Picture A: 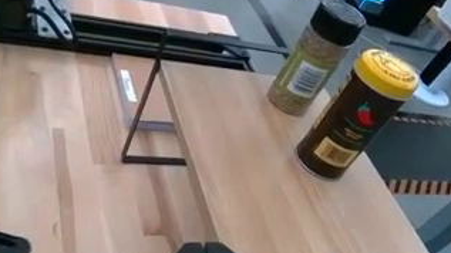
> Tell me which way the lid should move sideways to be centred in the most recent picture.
left
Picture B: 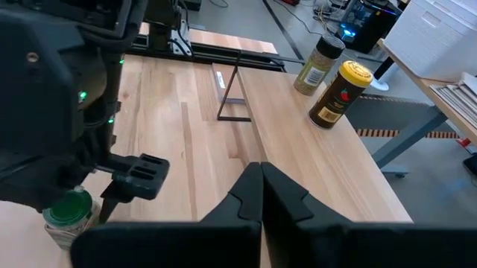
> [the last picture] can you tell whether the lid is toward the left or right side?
right
